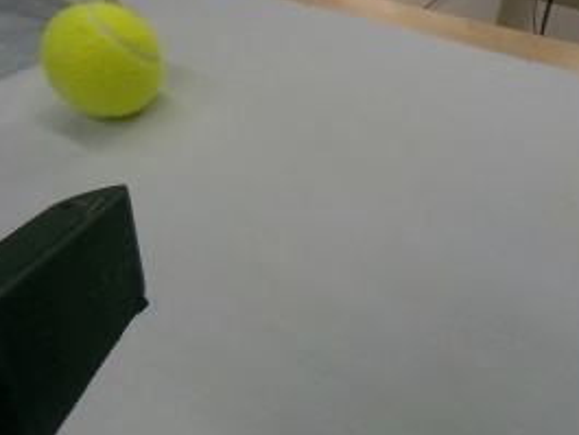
please estimate depth for the spot at pixel (x=532, y=261)
Answer in cm. Reply in plain English.
Answer: The spot at pixel (x=532, y=261) has a depth from the camera of 21.3 cm.
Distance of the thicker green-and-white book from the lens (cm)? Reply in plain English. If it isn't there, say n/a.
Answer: n/a
Pick the farther one: the spot at pixel (x=523, y=283) or the spot at pixel (x=130, y=272). Reply in plain English.
Answer: Of the spot at pixel (x=523, y=283) and the spot at pixel (x=130, y=272), the one sitting further away is the spot at pixel (x=523, y=283).
Looking at this photo, what's the depth of the yellow-green tennis ball (cm)? Reply in plain English. If it isn't there, say n/a.
Answer: The depth of the yellow-green tennis ball is 27.4 cm.
